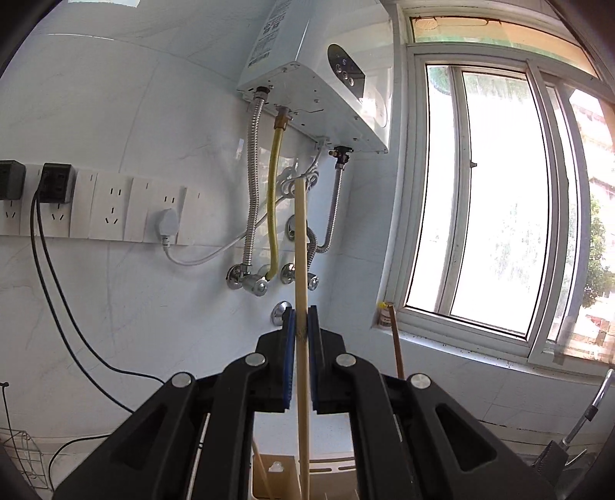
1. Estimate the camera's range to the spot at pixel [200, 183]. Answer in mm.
Looks like 335 mm.
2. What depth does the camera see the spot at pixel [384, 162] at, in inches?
It's 25 in away.
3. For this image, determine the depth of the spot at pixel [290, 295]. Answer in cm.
It's about 57 cm away.
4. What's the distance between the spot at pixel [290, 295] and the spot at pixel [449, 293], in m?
Just about 0.47 m.
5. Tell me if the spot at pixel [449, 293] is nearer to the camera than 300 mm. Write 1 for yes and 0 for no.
0
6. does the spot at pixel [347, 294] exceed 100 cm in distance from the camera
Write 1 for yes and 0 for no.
0
